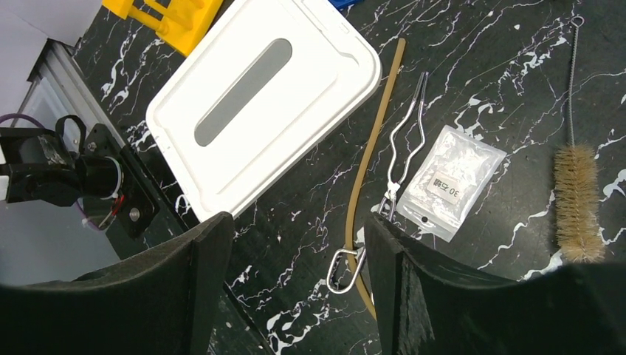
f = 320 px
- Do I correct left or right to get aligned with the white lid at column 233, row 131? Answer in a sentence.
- The white lid at column 233, row 131 is positioned to the gripper's left.
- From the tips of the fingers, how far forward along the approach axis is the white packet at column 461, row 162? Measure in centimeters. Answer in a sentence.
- The remaining forward travel before the fingers are even with the white packet at column 461, row 162 is 12.0 centimeters.
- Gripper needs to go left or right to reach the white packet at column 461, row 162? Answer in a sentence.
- Compared with the jaws, the white packet at column 461, row 162 is off to the right.
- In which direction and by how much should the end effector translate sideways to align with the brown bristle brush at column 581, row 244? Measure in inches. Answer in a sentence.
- Measured left/right from the fingertips, the brown bristle brush at column 581, row 244 sits 8.4 inches to the right.
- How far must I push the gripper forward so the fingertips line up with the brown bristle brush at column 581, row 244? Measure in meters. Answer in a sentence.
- Ignoring sideways offset, the brown bristle brush at column 581, row 244 is ahead of the fingertips along the gripper's axis by 0.033 meters.
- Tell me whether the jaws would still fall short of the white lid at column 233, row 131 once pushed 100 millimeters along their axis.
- yes
